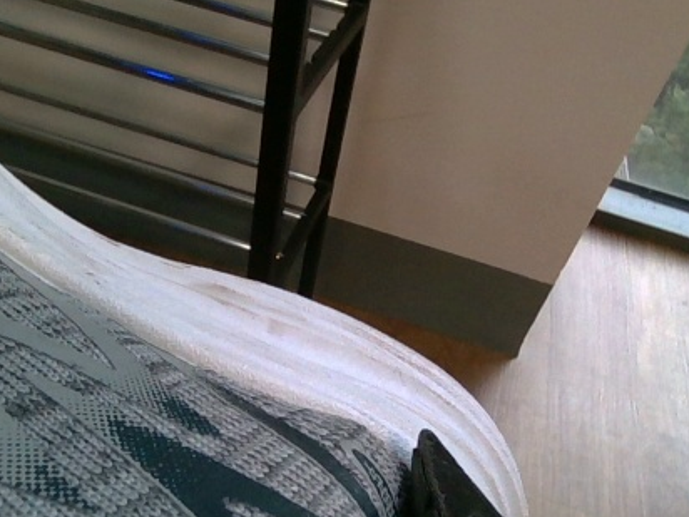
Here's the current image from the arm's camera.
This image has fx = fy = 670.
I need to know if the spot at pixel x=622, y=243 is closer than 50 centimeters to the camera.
no
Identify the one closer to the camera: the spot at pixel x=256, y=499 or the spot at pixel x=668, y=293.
The spot at pixel x=256, y=499 is closer.
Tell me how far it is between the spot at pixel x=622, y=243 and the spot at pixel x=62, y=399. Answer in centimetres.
Somewhere around 102.0 centimeters.
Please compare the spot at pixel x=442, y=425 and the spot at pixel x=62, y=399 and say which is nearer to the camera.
I'd say the spot at pixel x=62, y=399.
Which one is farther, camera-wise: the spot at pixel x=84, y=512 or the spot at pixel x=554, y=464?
The spot at pixel x=554, y=464, I'd say.
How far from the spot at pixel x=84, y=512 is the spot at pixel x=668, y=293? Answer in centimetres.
Best guess: 98.2 centimeters.
